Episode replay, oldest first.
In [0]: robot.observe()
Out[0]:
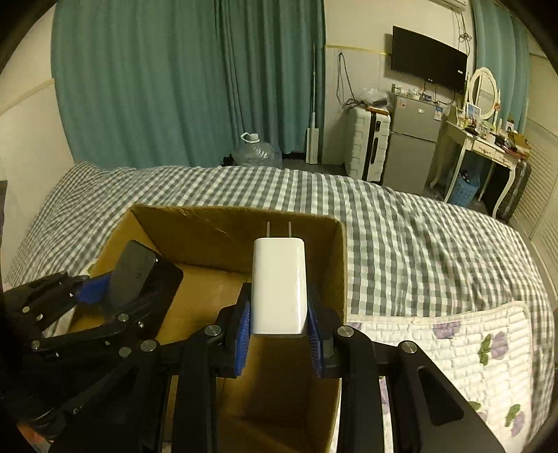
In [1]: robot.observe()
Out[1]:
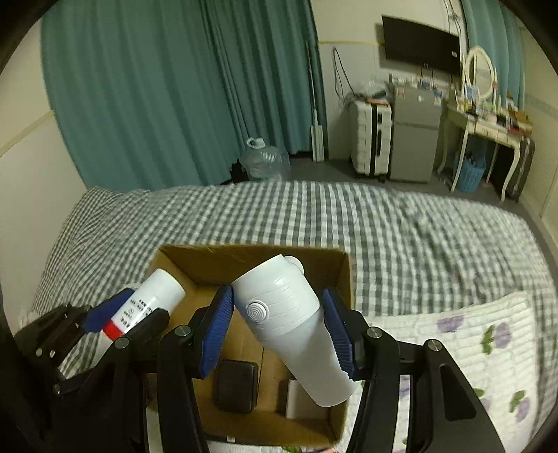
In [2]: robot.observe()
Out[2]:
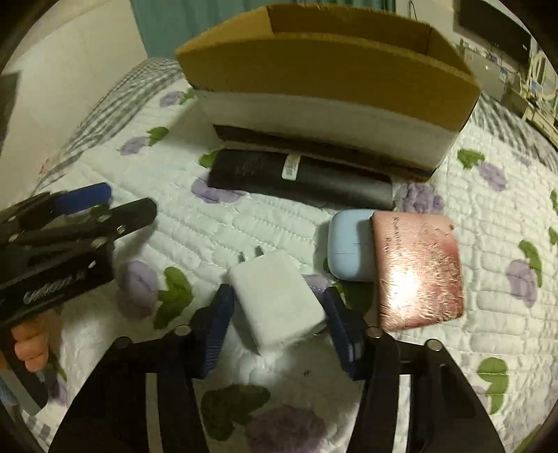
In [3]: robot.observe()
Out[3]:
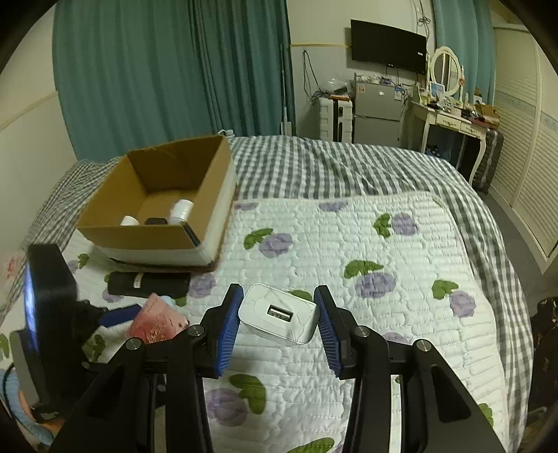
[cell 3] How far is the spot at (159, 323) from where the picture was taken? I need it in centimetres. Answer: roughly 18.1 cm
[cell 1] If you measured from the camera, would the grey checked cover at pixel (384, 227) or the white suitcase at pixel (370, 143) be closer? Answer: the grey checked cover
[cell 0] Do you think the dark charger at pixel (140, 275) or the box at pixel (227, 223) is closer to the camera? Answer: the dark charger
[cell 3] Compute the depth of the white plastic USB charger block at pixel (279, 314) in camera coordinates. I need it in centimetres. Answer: roughly 9.5 cm
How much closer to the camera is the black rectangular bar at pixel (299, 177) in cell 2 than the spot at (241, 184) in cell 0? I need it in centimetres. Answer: 22.3 cm
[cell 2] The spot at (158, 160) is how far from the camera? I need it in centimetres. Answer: roughly 18.4 cm
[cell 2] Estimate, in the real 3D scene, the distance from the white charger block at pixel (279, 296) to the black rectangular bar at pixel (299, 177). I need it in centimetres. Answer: roughly 8.6 cm
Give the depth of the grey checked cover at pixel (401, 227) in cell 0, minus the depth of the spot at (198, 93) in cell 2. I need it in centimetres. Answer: 15.0 cm
